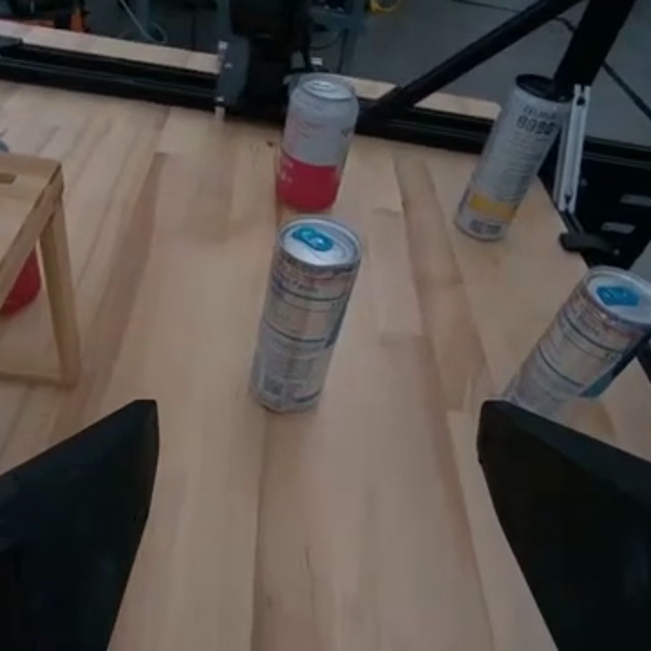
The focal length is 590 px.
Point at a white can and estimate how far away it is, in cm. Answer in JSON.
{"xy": [534, 111], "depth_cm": 52.5}
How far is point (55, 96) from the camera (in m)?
0.71
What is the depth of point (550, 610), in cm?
8.6
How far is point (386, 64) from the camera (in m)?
3.26
